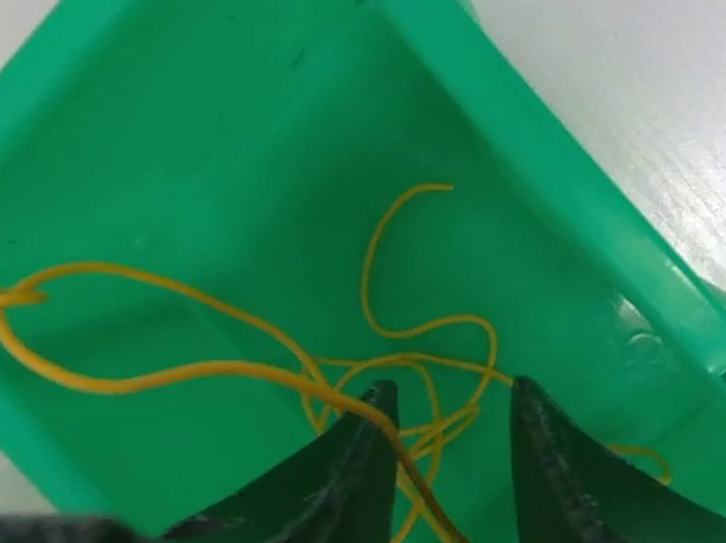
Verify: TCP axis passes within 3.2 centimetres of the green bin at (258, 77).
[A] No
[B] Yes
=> [A]
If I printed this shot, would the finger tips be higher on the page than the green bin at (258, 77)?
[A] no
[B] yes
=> [A]
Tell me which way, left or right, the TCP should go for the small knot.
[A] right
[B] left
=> [B]
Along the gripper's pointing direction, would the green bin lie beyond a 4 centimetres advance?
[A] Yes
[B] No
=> [A]
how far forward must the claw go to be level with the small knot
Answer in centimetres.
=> 0.6 centimetres
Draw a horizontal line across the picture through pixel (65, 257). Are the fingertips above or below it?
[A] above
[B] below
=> [B]
